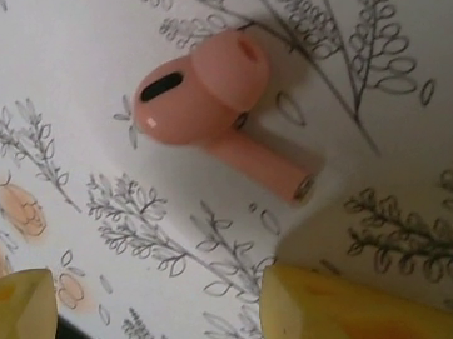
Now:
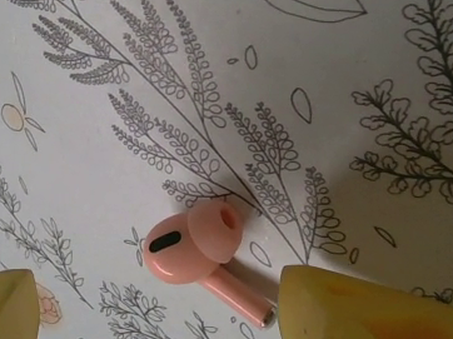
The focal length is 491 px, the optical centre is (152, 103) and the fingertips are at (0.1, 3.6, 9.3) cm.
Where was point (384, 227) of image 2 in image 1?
out of view
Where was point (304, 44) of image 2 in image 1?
out of view
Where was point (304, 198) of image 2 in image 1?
[356, 12]
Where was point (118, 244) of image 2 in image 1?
[107, 122]
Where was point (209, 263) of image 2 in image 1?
[221, 111]
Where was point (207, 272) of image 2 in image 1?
[217, 128]
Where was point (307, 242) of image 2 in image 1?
[357, 81]
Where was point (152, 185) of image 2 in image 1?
[146, 31]
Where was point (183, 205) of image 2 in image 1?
[186, 50]
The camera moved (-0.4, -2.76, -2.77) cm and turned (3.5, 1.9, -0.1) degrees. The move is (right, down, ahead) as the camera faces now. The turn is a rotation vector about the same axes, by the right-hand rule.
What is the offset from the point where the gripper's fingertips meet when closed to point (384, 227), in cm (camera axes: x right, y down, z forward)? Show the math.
Match in image 1: out of view, so can't triangulate
Estimated depth ≈ 9.1 cm
Right of the camera = (x − centre x) × depth / focal length = (384 − 152) × 9.1 / 491 = 4.3 cm
Down from the camera = (y − centre y) × depth / focal length = (227 − 103) × 9.1 / 491 = 2.3 cm
From the fingertips = (right, down, depth) − fingertips = (4.3, 2.3, 9.1) − (0.1, 3.6, 9.3) = (4.2, -1.3, -0.2) cm
If I closed now, would that point be between the fingertips? maybe
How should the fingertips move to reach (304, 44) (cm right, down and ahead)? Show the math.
Match in image 1: out of view, so can't triangulate
Estimated depth ≈ 8.8 cm
Right of the camera = (x − centre x) × depth / focal length = (304 − 152) × 8.8 / 491 = 2.7 cm
Down from the camera = (y − centre y) × depth / focal length = (44 − 103) × 8.8 / 491 = -1.1 cm
From the fingertips = (right, down, depth) − fingertips = (2.7, -1.1, 8.8) − (0.1, 3.6, 9.3) = (2.6, -4.7, -0.5) cm
If I closed now, would that point be between the fingertips? no
